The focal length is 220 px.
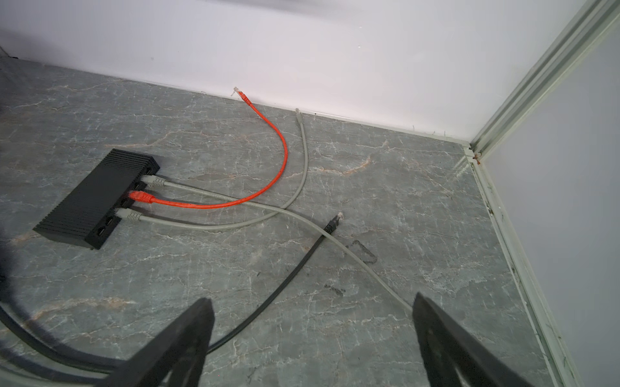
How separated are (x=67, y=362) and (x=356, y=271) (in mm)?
326

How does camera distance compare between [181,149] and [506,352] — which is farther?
[181,149]

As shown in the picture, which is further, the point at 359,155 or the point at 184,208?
the point at 359,155

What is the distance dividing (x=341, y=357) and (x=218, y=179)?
11.84 inches

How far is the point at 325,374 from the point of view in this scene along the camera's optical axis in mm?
237

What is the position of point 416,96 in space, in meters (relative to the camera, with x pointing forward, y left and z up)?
(0.479, -0.226, 0.183)

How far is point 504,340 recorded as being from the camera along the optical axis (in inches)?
10.80

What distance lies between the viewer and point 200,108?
1.560 ft

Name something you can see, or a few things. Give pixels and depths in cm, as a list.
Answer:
- ribbed switch [97,197]: 30.1 cm
- black plug [333,223]: 32.7 cm

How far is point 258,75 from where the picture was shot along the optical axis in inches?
19.34

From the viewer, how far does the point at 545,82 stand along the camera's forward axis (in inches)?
15.51

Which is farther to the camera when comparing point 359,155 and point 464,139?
point 464,139

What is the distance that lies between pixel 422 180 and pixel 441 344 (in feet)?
1.29

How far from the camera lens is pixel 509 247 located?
371 millimetres

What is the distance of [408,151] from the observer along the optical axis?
0.47m

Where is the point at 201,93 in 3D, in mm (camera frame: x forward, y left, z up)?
(507, 262, 202)

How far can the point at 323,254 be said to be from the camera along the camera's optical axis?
0.32 m

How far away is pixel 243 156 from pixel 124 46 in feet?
1.26
